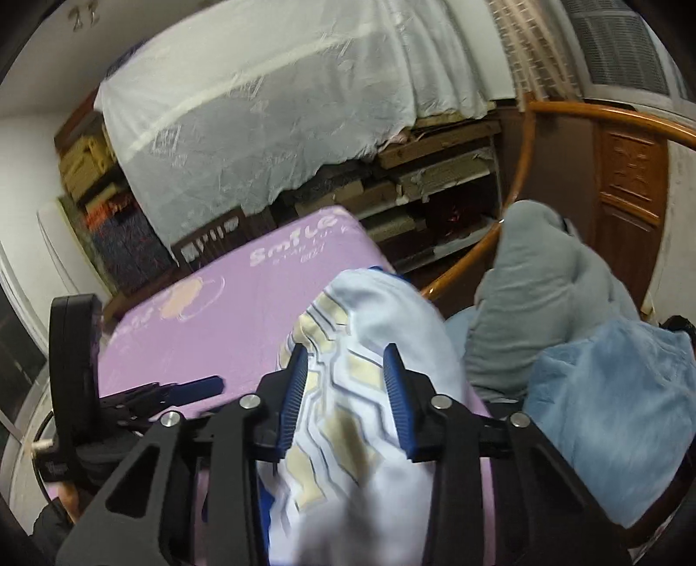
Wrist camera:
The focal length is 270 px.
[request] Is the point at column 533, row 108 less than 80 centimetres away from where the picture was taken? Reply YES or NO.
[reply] YES
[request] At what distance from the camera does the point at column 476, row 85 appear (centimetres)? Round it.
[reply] That's 89 centimetres.
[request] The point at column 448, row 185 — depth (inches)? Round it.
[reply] Around 45 inches.
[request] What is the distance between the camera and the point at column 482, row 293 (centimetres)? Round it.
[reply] Around 35 centimetres.
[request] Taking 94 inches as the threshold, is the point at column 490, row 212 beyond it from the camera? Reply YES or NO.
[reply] NO
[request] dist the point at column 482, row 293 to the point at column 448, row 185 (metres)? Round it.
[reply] Straight line: 0.97 metres.
